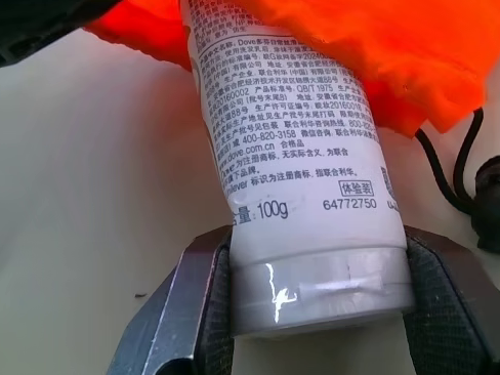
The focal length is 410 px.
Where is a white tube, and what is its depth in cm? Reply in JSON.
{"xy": [290, 165], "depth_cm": 8.0}
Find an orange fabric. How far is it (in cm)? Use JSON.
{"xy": [382, 31], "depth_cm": 10.1}
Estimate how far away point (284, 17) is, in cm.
8.6
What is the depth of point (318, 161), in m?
0.080
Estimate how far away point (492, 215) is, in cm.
10.0
